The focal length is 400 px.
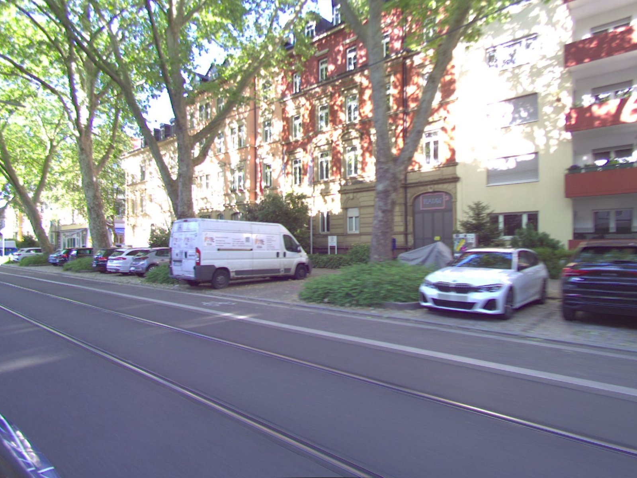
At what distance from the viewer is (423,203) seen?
2261 centimetres

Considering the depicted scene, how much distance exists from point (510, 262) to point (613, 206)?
1149 centimetres

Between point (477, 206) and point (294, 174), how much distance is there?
1433 cm

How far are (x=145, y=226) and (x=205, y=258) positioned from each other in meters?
36.6

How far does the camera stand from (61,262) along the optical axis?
96.6 ft

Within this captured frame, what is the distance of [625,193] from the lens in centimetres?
1562

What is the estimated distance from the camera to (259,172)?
27.9m

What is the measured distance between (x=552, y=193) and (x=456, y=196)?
4603 millimetres

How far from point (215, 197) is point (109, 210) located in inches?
698

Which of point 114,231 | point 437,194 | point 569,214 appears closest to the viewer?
point 569,214

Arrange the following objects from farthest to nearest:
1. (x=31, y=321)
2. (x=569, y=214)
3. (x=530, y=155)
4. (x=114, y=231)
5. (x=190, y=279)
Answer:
1. (x=114, y=231)
2. (x=530, y=155)
3. (x=569, y=214)
4. (x=190, y=279)
5. (x=31, y=321)

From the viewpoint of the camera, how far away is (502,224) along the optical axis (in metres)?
19.6

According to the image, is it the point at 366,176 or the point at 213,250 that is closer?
the point at 213,250

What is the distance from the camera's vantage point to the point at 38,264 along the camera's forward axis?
32720 mm

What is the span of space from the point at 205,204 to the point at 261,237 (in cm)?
2266

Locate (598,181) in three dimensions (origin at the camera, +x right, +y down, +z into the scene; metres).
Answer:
(11.56, -2.32, 16.09)

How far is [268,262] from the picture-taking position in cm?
1579

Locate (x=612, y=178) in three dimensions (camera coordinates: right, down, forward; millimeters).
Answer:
(11918, -2375, 15763)

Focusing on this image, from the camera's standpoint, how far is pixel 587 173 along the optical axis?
16.3 m

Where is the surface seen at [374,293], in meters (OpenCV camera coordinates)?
(1.36, 1.29, 9.63)

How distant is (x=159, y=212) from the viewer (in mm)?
44170

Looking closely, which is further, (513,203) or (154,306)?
(513,203)

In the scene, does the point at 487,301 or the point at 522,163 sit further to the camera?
the point at 522,163
